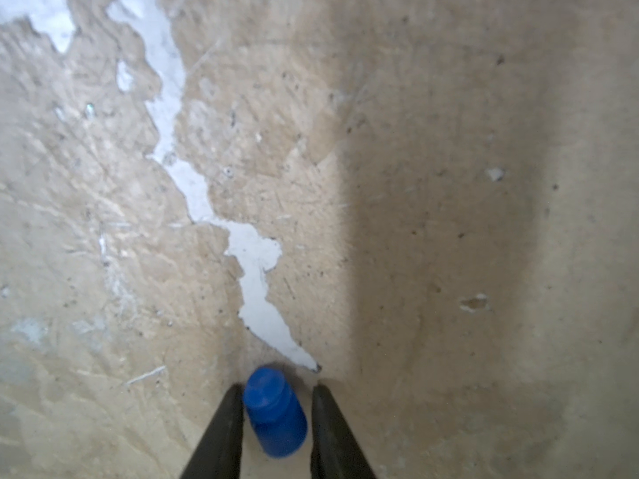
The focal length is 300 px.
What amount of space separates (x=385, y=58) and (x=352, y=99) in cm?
1.0

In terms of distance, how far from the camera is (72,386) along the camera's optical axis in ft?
0.259

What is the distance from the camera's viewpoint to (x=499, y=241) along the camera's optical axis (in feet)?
0.309

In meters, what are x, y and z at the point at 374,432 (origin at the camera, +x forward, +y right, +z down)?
(0.114, 0.019, 0.066)

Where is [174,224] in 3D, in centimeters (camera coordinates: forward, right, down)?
(6.9, -3.6, -0.4)

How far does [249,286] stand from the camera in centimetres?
8.1

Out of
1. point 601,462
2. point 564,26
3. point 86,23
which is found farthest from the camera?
point 601,462

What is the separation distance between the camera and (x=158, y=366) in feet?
0.273

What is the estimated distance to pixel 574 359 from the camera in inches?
4.79

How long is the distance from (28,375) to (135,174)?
6.6cm

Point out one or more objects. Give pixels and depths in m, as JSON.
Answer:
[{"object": "loose blue stopper", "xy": [275, 416], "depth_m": 0.082}]

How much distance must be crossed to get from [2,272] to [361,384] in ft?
0.353

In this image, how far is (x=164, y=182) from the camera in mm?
65

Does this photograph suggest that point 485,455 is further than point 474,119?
Yes

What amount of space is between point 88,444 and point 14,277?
5.9 cm

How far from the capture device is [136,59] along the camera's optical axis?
0.182ft

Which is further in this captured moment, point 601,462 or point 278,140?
point 601,462

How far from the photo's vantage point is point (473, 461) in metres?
0.134
